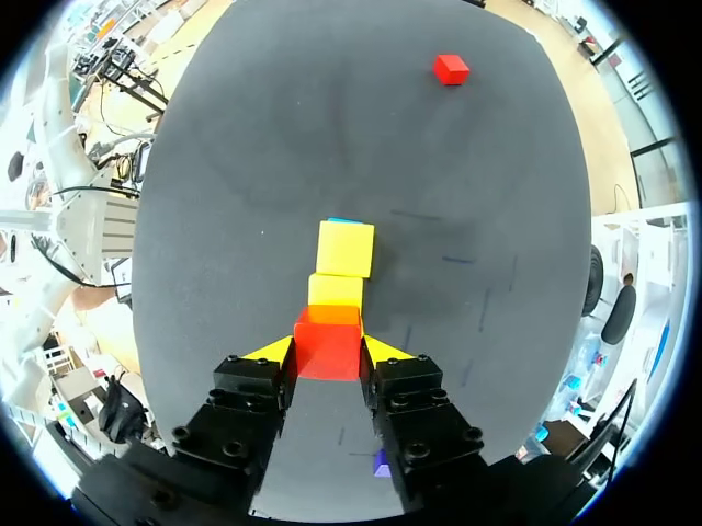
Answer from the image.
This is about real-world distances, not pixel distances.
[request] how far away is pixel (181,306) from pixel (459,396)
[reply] 35.5 centimetres
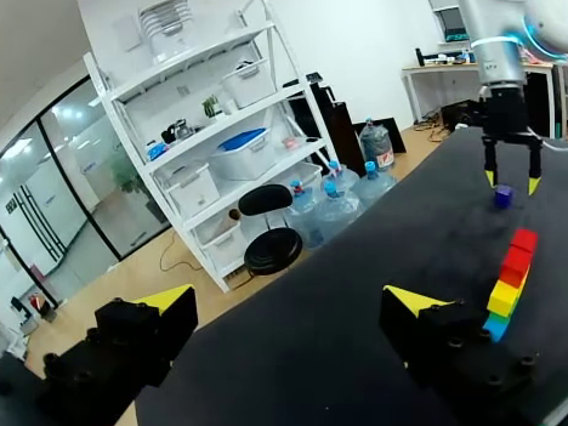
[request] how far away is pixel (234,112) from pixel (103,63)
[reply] 111.4 centimetres
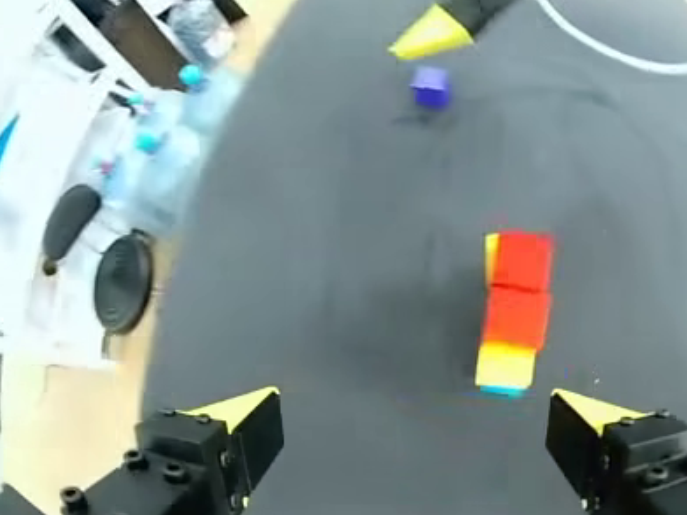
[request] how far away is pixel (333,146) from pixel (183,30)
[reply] 178.2 centimetres
